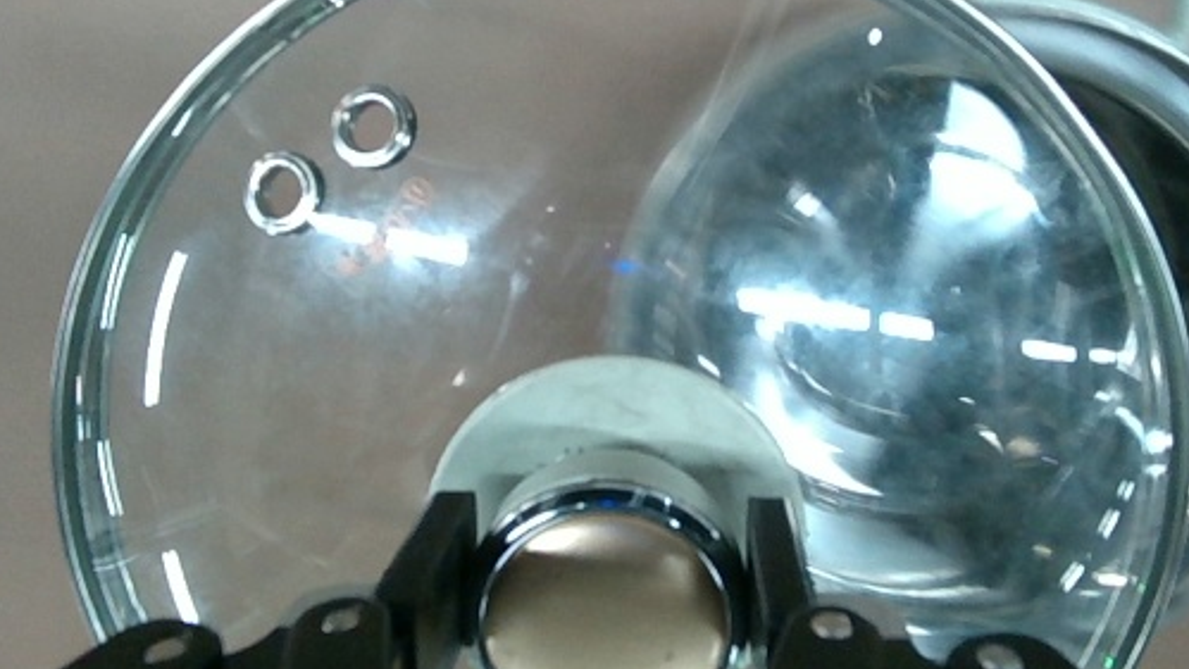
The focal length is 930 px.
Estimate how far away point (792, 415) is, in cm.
27.8
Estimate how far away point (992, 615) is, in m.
0.226
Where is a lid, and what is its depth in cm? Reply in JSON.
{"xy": [561, 127], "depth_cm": 38.6}
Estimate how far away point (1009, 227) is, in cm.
22.1
